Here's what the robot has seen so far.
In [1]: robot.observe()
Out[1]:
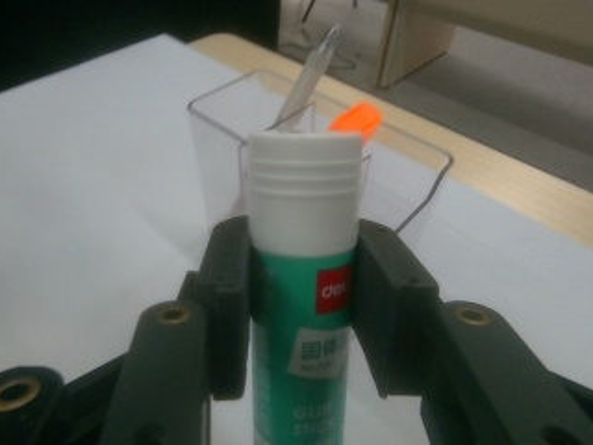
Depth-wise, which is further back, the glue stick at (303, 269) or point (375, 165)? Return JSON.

{"value": "point (375, 165)"}

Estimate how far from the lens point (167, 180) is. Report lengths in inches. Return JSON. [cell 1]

{"value_in": 12.6}

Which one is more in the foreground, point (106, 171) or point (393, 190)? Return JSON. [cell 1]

{"value": "point (393, 190)"}

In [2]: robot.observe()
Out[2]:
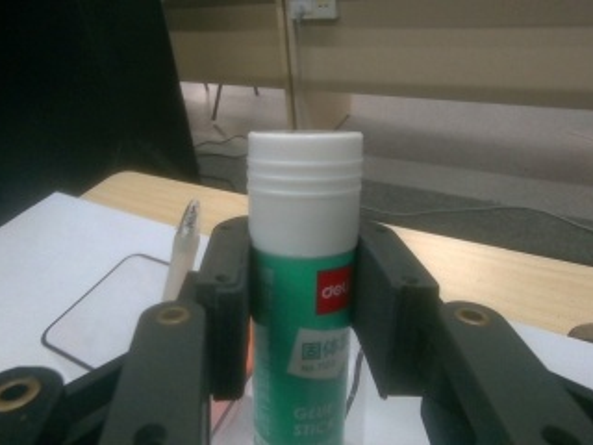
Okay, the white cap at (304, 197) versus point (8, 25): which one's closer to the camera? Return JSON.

{"value": "white cap at (304, 197)"}

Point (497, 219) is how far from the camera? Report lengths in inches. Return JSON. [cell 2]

{"value_in": 57.0}

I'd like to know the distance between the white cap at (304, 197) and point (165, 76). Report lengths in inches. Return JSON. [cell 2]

{"value_in": 58.5}

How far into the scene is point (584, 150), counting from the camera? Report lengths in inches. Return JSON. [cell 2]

{"value_in": 69.3}

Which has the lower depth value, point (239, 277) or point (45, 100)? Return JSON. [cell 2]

{"value": "point (239, 277)"}

